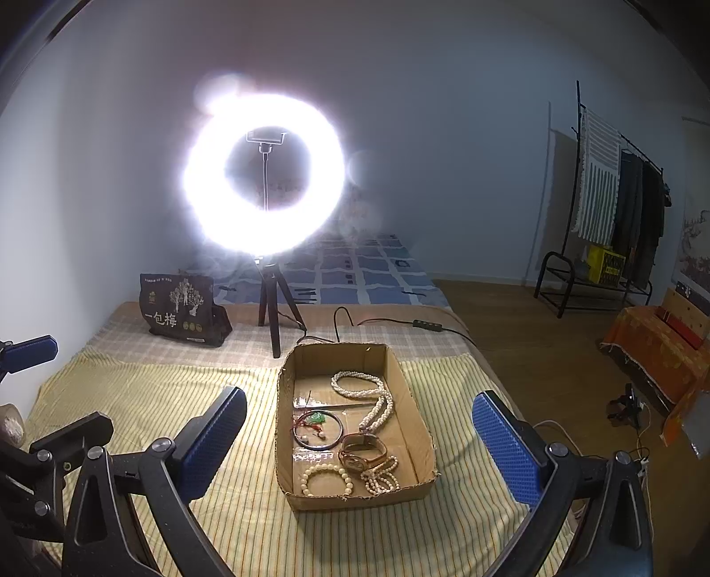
- ok so the spot at (332,487) and the spot at (445,356), which one is further away from the camera in this shot
- The farther one is the spot at (445,356).
- how much further back is the spot at (559,164) compared to the spot at (389,461)
- Close to 118 cm.
- Could you estimate how far the spot at (155,452) is from the camera?
- Its depth is about 6 cm.
- Tell me if the spot at (225,183) is farther away than the spot at (237,450). (yes/no)
- yes
- what's the real distance the spot at (155,452) to the spot at (225,183)
- 48 cm or so.
- Determine the distance from the spot at (332,487) to the spot at (237,450).
- 14 cm
